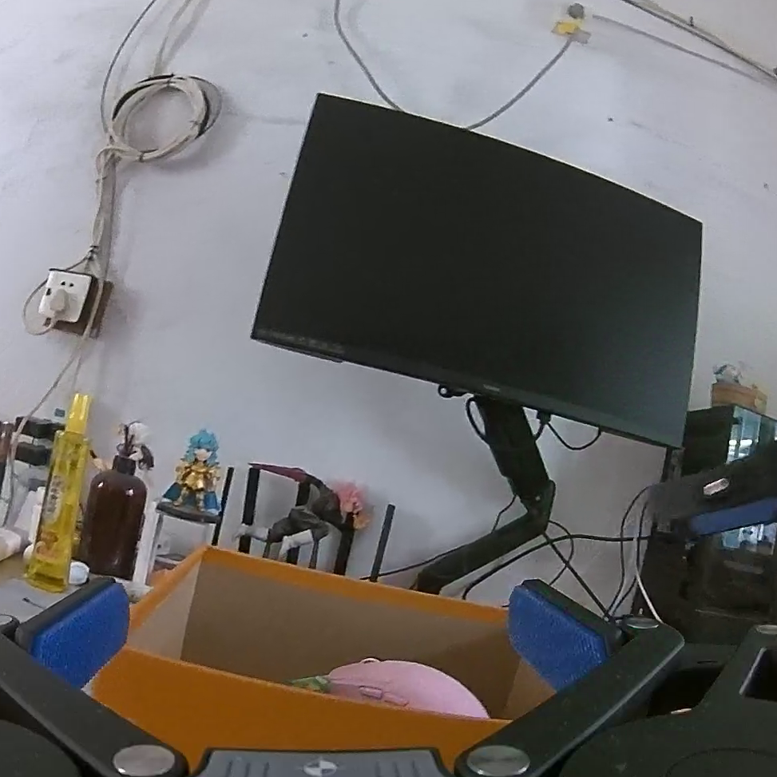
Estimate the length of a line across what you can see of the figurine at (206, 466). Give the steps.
True size ≈ 8.3 cm
Edges: (188, 508), (217, 444)
Size in pixels = √((217 - 188)² + (508 - 444)²) = 70 px
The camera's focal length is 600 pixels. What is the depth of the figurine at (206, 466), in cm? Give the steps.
Distance = focal length · true size / size in pixels = 600 · 8.3 / 70 = 71.1 cm
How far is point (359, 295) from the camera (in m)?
0.677
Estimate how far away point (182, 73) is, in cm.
93.7
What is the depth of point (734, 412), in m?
0.753
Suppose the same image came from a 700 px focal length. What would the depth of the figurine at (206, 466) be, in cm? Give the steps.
Distance = focal length · true size / size in pixels = 700 · 8.3 / 70 = 83.0 cm
